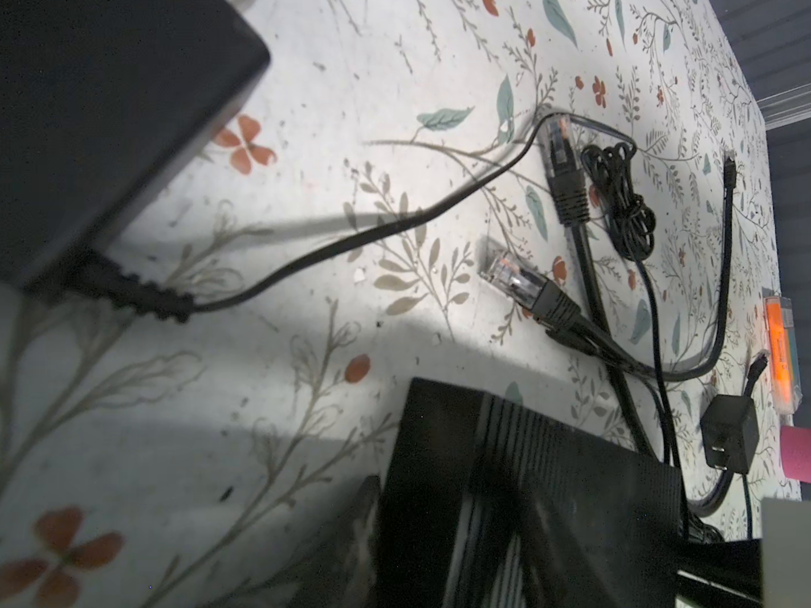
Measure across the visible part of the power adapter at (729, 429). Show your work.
Actual span ~ 5.3 cm
Endpoints: (729, 395), (729, 469)
Span in the image = 469 - 395 = 74 px
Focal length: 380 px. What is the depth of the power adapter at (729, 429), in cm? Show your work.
Distance from the camera = focal length * actual span / span in the image = 380 * 5.3 / 74 = 27.2 cm
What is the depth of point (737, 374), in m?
0.374
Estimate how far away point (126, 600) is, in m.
0.066
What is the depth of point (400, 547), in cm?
8.9
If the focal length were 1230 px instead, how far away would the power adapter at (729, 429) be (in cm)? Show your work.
Distance from the camera = focal length * actual span / span in the image = 1230 * 5.3 / 74 = 88.1 cm
